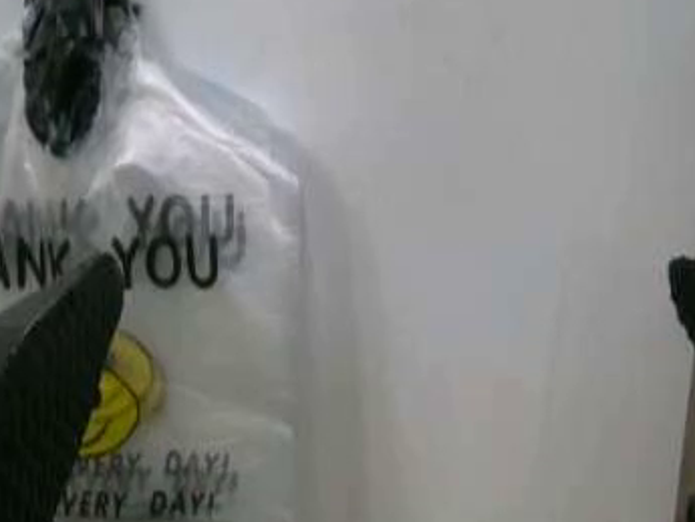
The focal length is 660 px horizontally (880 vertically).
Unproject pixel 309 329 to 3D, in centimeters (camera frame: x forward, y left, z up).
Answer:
(53.6, 3.2, -4.2)

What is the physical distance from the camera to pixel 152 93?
1.555 feet

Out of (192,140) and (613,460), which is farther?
(613,460)

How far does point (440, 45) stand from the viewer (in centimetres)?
51.6

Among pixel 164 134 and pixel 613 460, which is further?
pixel 613 460

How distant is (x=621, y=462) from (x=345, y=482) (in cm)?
24.0

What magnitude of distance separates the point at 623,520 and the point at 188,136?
0.44 metres

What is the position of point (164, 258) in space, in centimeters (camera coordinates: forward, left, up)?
(47.6, 13.5, 0.1)

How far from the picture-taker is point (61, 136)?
1.535 feet

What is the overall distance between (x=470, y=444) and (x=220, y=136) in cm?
28.4

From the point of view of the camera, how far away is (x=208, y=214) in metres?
0.47

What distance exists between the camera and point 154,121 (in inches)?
18.58

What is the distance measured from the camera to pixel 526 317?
0.55 metres

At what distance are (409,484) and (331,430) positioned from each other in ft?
0.25

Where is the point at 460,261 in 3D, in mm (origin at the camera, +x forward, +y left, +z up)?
(539, -92, 0)

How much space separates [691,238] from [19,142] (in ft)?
1.77

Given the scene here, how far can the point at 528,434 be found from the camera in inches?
22.11

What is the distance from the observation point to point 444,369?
54.9 centimetres

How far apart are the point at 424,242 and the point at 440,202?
0.03 m

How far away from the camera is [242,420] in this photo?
1.586 ft
